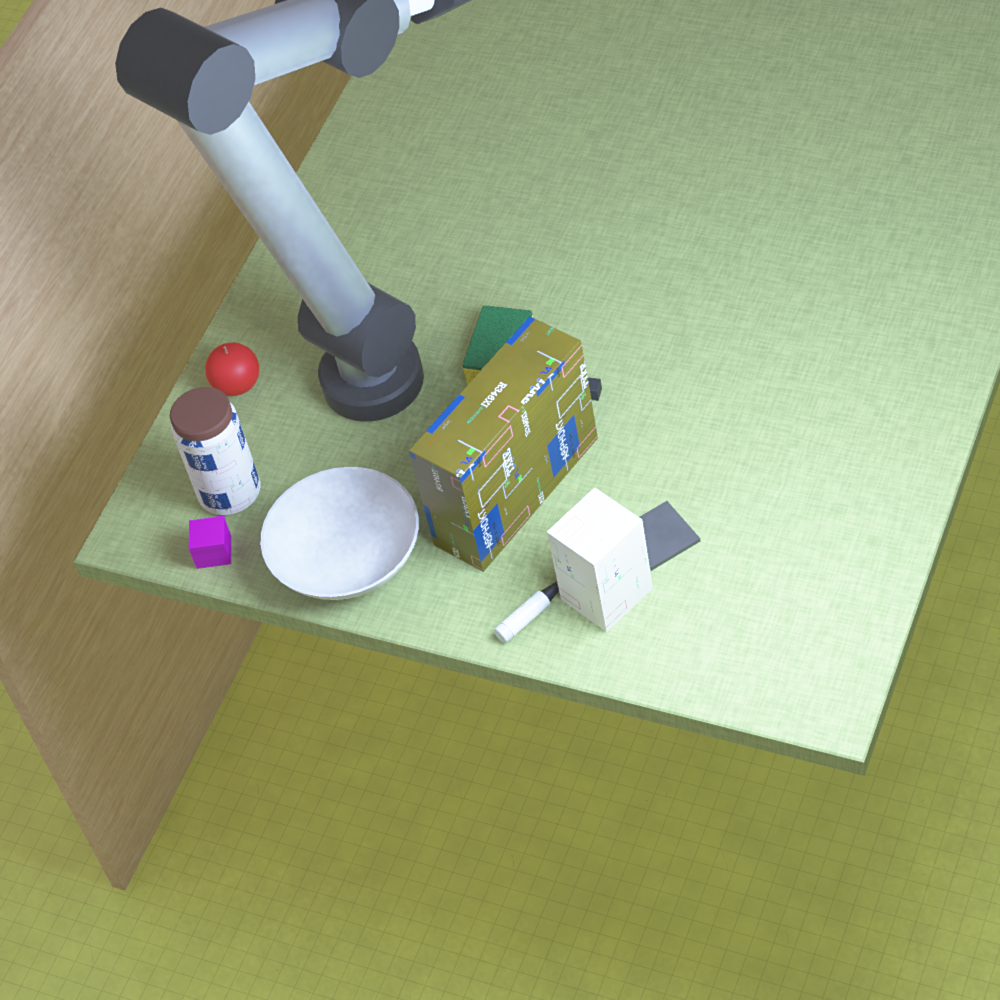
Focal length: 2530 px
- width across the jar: 0.2ft
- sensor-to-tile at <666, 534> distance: 8.8ft
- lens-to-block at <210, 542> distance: 8.9ft
